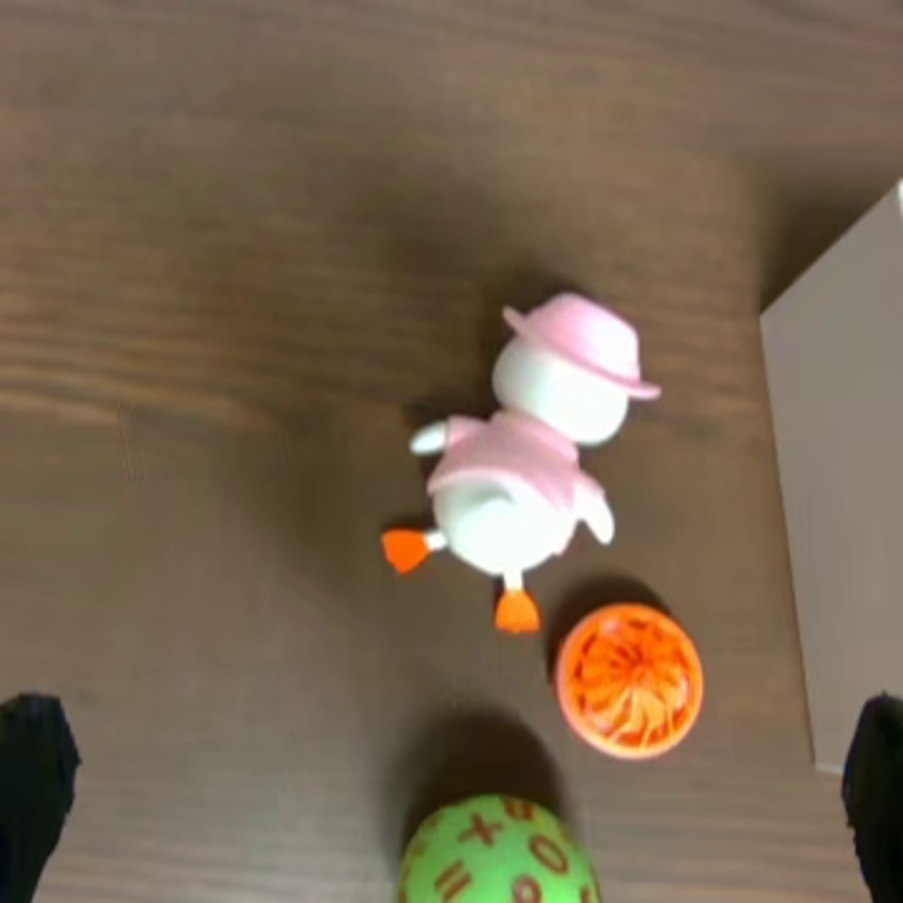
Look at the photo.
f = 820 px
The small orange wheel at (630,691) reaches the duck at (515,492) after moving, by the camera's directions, 4.1 cm to the left, 6.9 cm up and 1.0 cm back.
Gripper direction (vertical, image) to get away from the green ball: up.
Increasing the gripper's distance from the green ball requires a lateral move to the left.
